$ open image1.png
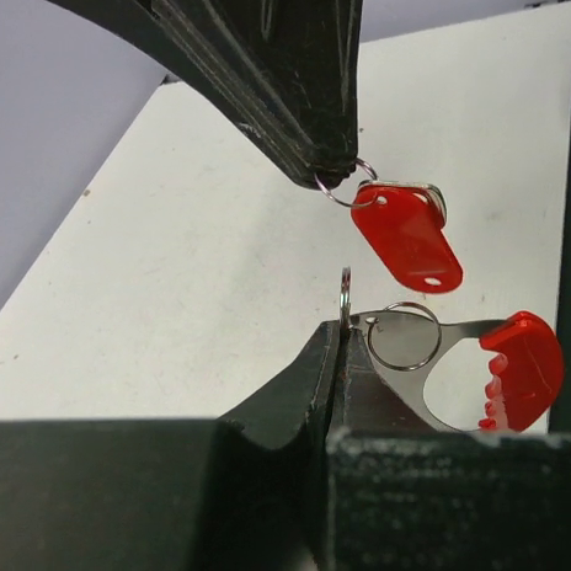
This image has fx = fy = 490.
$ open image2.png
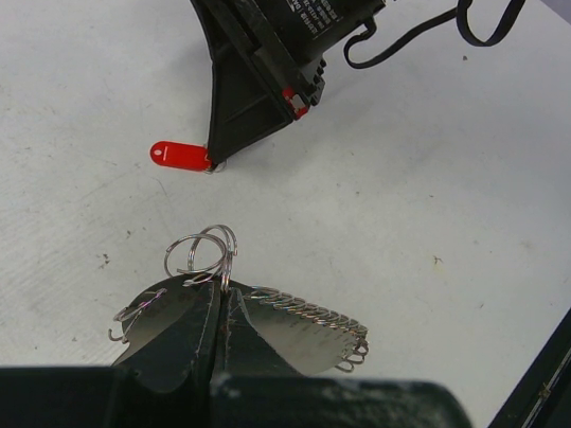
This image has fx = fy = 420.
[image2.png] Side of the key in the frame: left.
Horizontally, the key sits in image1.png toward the right.
